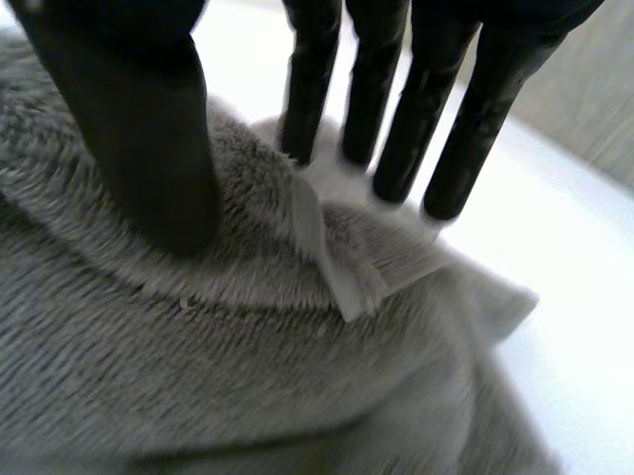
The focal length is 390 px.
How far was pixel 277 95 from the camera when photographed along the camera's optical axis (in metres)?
0.451

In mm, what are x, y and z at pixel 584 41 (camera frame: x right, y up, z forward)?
(391, 279, 556)

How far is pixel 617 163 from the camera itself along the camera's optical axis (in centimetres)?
55.4

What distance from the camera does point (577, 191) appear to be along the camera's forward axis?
1.626 ft

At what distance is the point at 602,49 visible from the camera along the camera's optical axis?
1.781ft

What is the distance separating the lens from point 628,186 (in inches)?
21.61

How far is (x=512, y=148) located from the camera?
1.779ft

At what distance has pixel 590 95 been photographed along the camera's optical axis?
563mm

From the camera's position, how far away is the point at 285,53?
556 millimetres

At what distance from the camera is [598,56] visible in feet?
1.796
